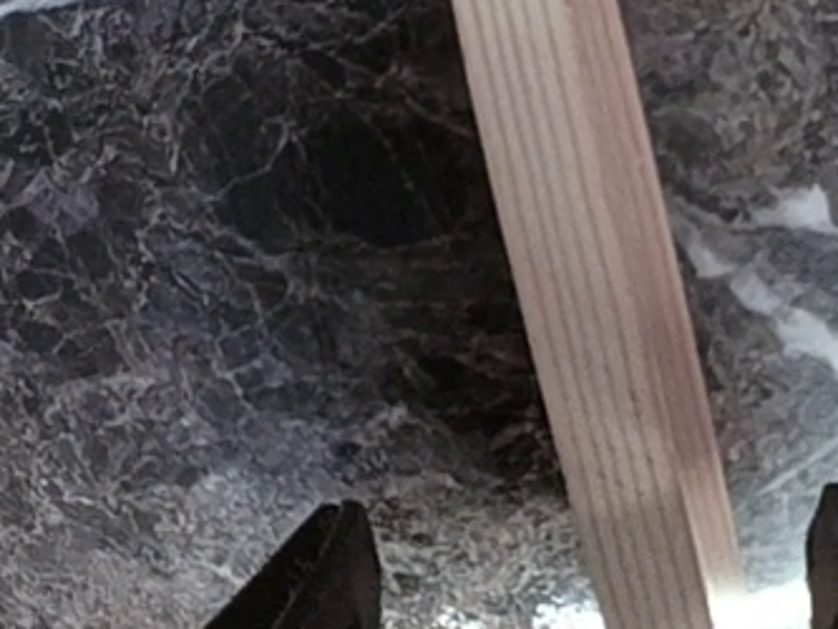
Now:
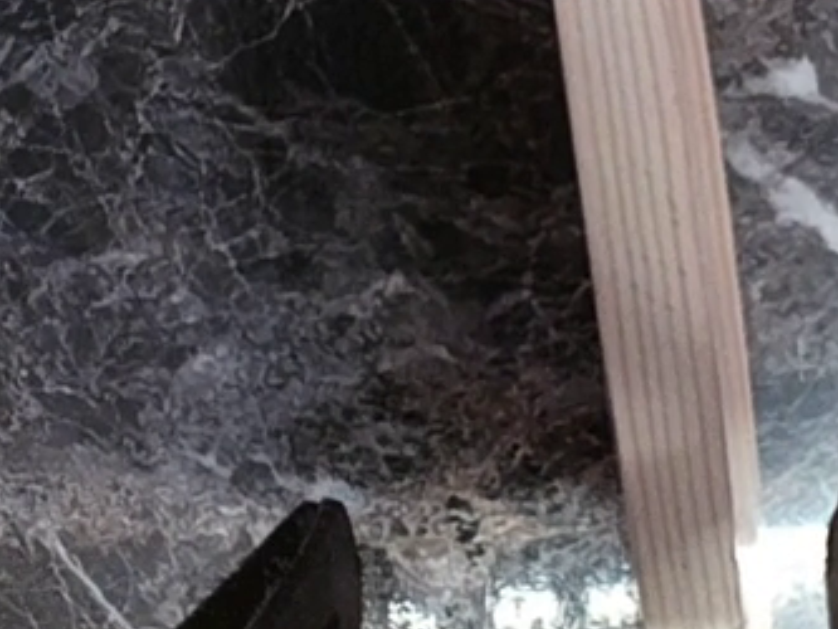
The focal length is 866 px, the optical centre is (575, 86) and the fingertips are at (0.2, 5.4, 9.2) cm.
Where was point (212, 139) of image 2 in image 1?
[213, 271]
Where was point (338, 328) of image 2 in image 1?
[345, 455]
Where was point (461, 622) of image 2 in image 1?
out of view
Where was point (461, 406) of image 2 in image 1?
[468, 530]
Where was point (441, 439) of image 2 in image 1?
[448, 559]
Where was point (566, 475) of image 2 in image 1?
[571, 593]
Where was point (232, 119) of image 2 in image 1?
[232, 252]
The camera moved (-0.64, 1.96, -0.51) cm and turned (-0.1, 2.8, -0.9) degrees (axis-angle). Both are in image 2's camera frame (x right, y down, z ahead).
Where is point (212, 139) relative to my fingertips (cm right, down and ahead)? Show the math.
Same point in image 1: (213, 271)
Lens distortion: too large to triangulate
Depth ~ 12.8 cm
Right of the camera ~ -5.7 cm
Down from the camera ~ 0.8 cm
From the fingertips = (right, down, depth) - fingertips = (-5.7, 0.8, 12.8) - (0.2, 5.4, 9.2) = (-5.9, -4.6, 3.6) cm
Would closing now pinch that exact spot? no
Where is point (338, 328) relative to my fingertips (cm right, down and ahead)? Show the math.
Same point in image 1: (345, 455)
Lens distortion: too large to triangulate
Depth ~ 12.7 cm
Right of the camera ~ -3.7 cm
Down from the camera ~ 3.7 cm
From the fingertips = (right, down, depth) - fingertips = (-3.7, 3.7, 12.7) - (0.2, 5.4, 9.2) = (-3.9, -1.7, 3.5) cm
Would closing now pinch that exact spot? no
